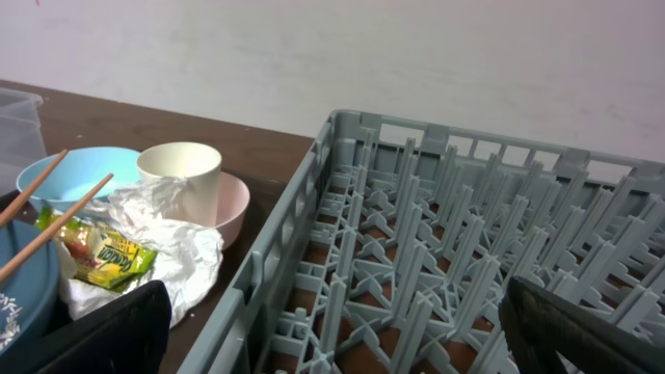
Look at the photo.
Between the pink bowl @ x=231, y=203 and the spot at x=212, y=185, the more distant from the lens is the pink bowl @ x=231, y=203.
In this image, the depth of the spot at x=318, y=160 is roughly 37.1 cm.
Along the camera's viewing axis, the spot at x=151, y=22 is 59.7 cm out.
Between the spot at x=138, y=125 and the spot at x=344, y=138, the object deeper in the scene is the spot at x=138, y=125.
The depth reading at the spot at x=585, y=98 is 50.4 cm.
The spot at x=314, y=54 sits 55.9 cm from the camera.
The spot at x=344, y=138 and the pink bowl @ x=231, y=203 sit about 18.9 cm from each other.
